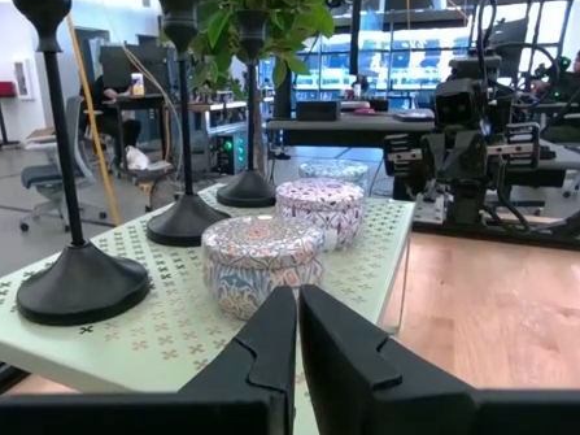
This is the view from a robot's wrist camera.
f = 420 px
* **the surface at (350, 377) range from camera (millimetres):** 64
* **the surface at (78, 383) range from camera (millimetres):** 162
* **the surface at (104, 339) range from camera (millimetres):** 181
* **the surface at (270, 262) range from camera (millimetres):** 184
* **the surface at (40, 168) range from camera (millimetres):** 3140
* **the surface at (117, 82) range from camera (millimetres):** 4368
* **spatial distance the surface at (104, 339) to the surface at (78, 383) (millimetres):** 23
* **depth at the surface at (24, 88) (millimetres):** 5201
